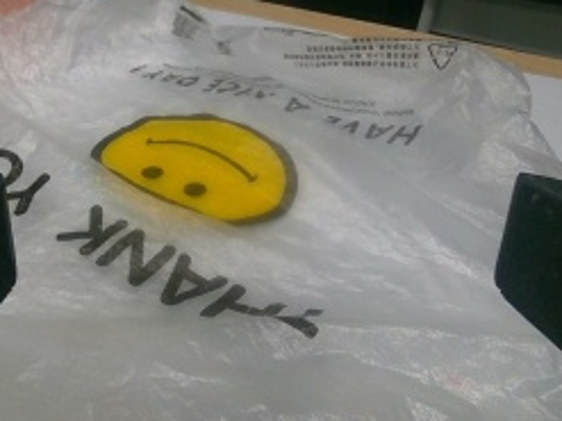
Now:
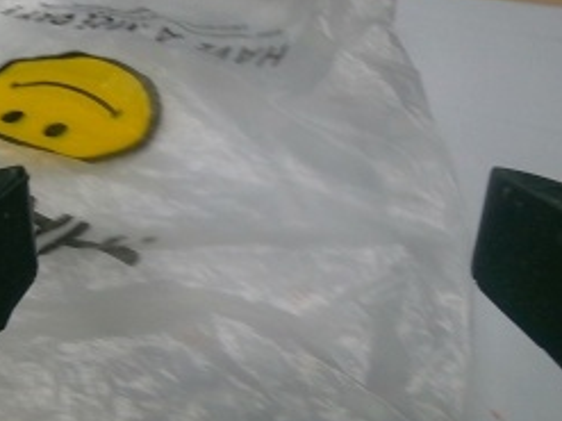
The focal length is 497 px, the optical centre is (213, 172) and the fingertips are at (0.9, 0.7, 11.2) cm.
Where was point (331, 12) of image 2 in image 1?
[469, 99]
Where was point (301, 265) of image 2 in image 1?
[473, 353]
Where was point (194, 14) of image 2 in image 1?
[320, 87]
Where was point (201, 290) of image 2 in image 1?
[381, 369]
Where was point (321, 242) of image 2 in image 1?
[488, 331]
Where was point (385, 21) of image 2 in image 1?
[523, 111]
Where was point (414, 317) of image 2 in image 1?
out of view
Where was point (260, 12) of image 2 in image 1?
[388, 91]
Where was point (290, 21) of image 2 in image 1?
[421, 102]
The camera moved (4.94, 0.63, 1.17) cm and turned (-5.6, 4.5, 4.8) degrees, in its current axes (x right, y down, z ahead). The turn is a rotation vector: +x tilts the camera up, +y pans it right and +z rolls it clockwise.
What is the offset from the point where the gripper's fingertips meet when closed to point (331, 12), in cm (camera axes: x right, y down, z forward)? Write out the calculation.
Match in image 1: (469, 99)
Lens distortion: small
With the camera's turn undone = (469, 99) rotated by (5.6, -4.5, -4.8) degrees = (417, 33)
Disparity in x = 417 - 331 = 86 px
Pixels from centre = 417 - 213 = 204 px
Depth = (focal length · move right - pixels from centre · move ahead) / disparity = (497 · 4.94 - 204 · 1.17) / 86 = (2455.18 - 238.68) / 86 = 2216.5 / 86 = 25.8 cm
Right of the camera = (x - centre x) · depth / focal length = (331 - 213) · 25.8 / 497 = 6.1 cm
Down from the camera = (y - centre y) · depth / focal length = (12 - 172) · 25.8 / 497 = -8.3 cm
Offset = (right, down, depth) - fingertips = (6.1, -8.3, 25.8) - (0.9, 0.7, 11.2) = (5.2, -9.0, 14.6) cm
Between the fingers? no
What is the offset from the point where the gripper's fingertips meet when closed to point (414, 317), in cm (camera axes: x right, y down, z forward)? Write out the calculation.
Match in image 1: out of view, so can't triangulate
Estimated depth ≈ 16.6 cm
Right of the camera = (x - centre x) · depth / focal length = (414 - 213) · 16.6 / 497 = 6.7 cm
Down from the camera = (y - centre y) · depth / focal length = (317 - 172) · 16.6 / 497 = 4.8 cm
Offset = (right, down, depth) - fingertips = (6.7, 4.8, 16.6) - (0.9, 0.7, 11.2) = (5.8, 4.1, 5.4) cm
Between the fingers? no
